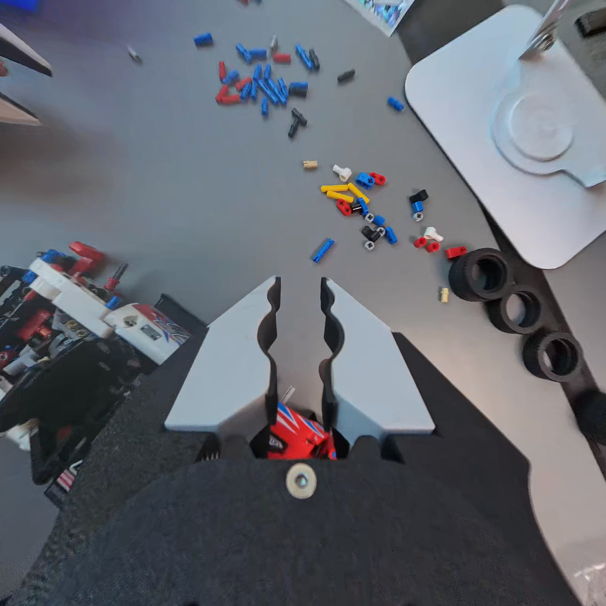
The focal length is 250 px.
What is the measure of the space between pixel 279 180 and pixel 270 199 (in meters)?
0.02

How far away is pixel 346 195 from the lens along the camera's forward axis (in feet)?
0.73

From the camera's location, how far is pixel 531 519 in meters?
0.05

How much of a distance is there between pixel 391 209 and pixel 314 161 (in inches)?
3.13

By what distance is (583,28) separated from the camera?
106.5 centimetres

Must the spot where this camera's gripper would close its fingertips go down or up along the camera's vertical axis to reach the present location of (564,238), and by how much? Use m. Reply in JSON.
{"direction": "up", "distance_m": 0.045}

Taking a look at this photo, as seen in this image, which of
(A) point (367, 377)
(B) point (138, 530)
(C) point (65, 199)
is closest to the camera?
(B) point (138, 530)

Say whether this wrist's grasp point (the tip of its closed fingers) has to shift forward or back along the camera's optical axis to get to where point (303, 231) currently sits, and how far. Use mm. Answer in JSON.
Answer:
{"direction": "forward", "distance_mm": 66}

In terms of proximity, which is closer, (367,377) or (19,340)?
(367,377)

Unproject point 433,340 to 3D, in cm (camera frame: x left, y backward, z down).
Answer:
(-11.3, -22.0, 3.2)

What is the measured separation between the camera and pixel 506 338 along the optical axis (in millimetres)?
225

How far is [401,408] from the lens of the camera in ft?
0.22

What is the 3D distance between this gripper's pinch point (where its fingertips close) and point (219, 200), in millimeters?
118

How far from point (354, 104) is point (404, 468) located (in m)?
0.28

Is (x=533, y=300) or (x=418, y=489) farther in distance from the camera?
(x=533, y=300)

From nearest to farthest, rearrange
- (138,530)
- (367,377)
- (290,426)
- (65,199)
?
(138,530)
(367,377)
(290,426)
(65,199)

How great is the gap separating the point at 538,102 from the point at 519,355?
0.23 meters

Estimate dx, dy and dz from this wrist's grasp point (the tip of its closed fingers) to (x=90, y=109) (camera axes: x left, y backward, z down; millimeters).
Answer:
(177, -58, -146)

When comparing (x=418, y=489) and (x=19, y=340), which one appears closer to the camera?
(x=418, y=489)

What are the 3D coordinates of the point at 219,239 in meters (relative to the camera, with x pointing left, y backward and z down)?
(0.069, -0.212, -0.053)

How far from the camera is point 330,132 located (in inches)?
8.93

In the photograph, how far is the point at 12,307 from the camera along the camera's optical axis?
18.0cm

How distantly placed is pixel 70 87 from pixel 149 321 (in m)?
0.21

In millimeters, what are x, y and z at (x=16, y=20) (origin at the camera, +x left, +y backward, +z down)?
(237, -211, -234)

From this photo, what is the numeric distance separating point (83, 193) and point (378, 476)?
0.28m

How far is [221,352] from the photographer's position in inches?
3.32

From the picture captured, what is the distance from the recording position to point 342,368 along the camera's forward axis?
0.259 feet
